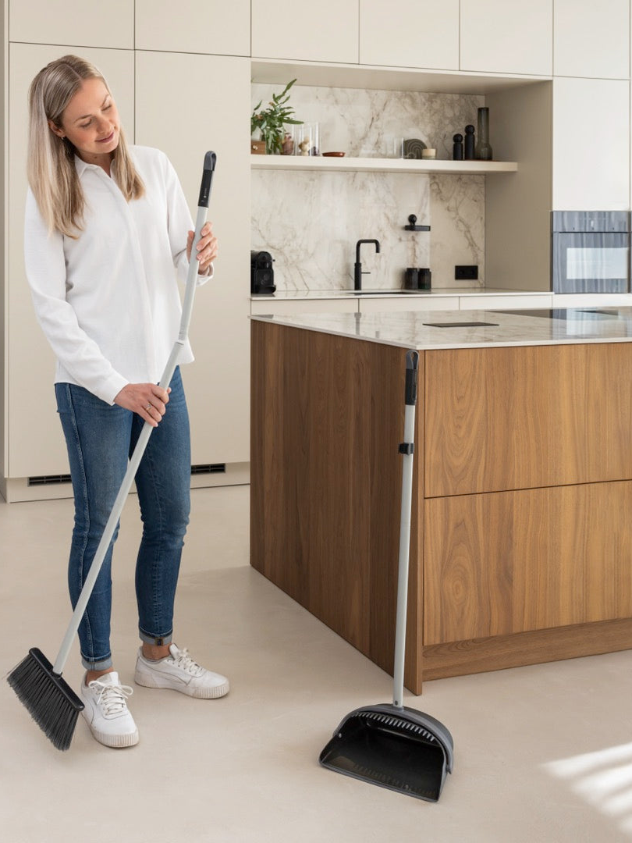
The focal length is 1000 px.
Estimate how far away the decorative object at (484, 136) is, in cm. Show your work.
Edges: (480, 107), (484, 160)
Physical size ≈ 29.0 cm
Size in the image = √((484 - 480)² + (160 - 107)²) = 53 px
Depth = focal length × physical size / size in the image = 1000 × 29.0 / 53 = 547.2 cm
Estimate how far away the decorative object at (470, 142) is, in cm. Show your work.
Edges: (469, 124), (469, 160)
Physical size ≈ 19.1 cm
Size in the image = 160 - 124 = 36 px
Depth = focal length × physical size / size in the image = 1000 × 19.1 / 36 = 530.6 cm
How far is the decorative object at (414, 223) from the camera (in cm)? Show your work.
Edges: (403, 228), (431, 228)
Physical size ≈ 14.7 cm
Size in the image = 431 - 403 = 28 px
Depth = focal length × physical size / size in the image = 1000 × 14.7 / 28 = 525.0 cm
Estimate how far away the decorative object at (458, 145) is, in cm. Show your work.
Edges: (458, 133), (458, 160)
Physical size ≈ 14.8 cm
Size in the image = 160 - 133 = 27 px
Depth = focal length × physical size / size in the image = 1000 × 14.8 / 27 = 548.1 cm
